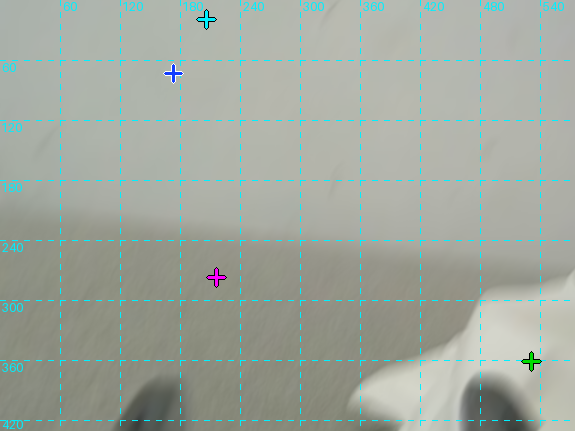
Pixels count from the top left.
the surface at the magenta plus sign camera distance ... 37.5 centimeters.
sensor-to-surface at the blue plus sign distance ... 55.9 centimeters.
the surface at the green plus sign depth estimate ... 20.0 centimeters.
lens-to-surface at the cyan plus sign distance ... 54.3 centimeters.
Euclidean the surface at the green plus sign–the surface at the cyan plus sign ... 41.0 centimeters.
